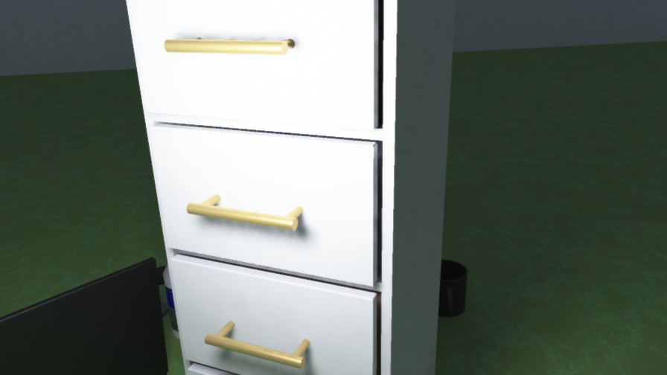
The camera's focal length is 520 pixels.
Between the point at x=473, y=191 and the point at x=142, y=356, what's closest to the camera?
point at x=142, y=356
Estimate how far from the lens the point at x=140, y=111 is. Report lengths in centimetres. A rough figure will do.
262
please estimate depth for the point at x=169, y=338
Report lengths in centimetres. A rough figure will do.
90
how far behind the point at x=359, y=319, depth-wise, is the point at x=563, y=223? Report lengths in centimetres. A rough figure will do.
80
